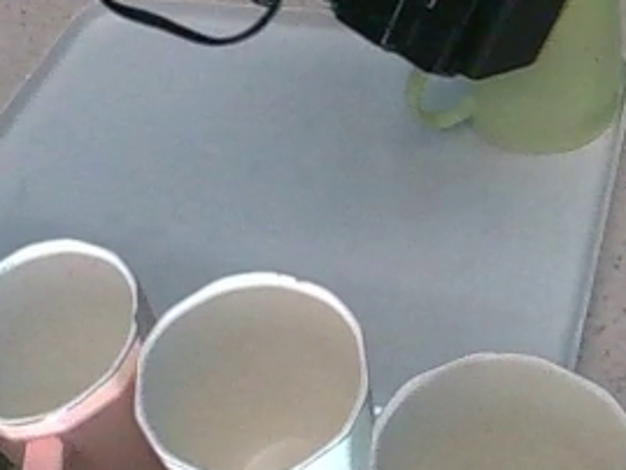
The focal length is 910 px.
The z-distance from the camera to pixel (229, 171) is 53.6 cm.
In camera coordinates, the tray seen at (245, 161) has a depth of 53.8 cm.
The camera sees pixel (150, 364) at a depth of 33.0 cm.
